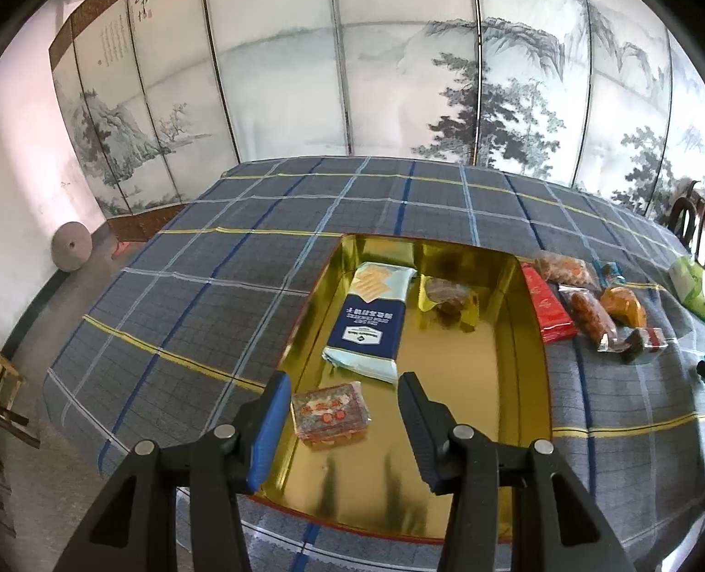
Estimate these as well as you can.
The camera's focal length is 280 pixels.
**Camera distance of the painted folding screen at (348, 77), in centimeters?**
Depth: 83.1 centimeters.

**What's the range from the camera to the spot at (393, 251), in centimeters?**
It's 27.3 centimeters away.

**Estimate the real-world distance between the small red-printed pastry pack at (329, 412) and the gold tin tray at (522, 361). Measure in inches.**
Looks like 6.0 inches.

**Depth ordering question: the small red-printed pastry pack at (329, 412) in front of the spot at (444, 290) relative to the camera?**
yes

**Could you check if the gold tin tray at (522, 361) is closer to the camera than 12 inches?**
yes

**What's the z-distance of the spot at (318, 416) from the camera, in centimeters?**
About 16.6 centimeters from the camera.

